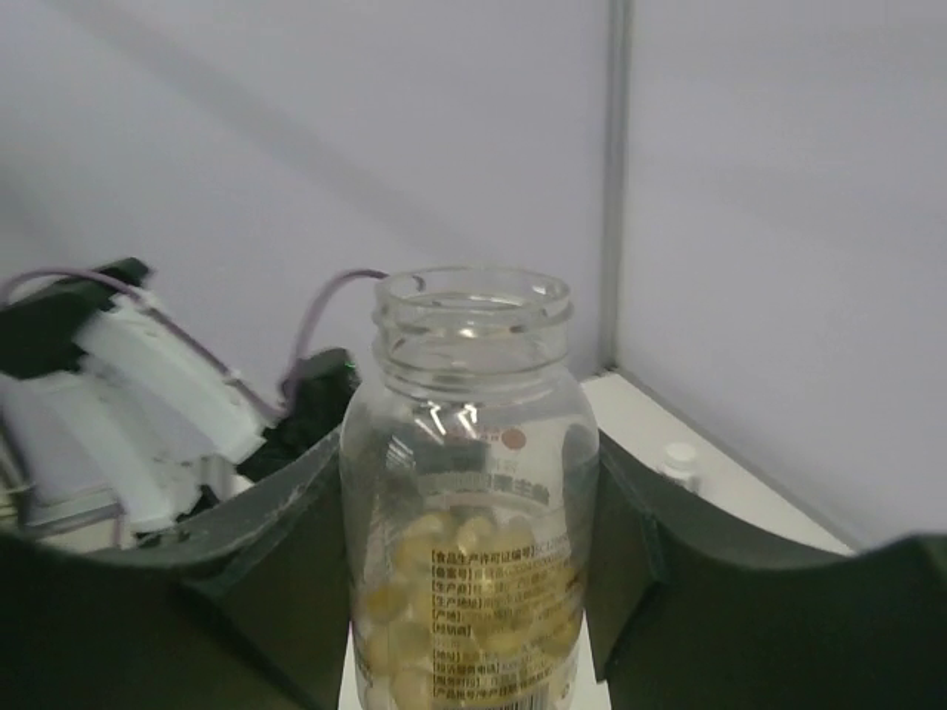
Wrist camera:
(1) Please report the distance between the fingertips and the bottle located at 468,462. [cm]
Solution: 5.7 cm
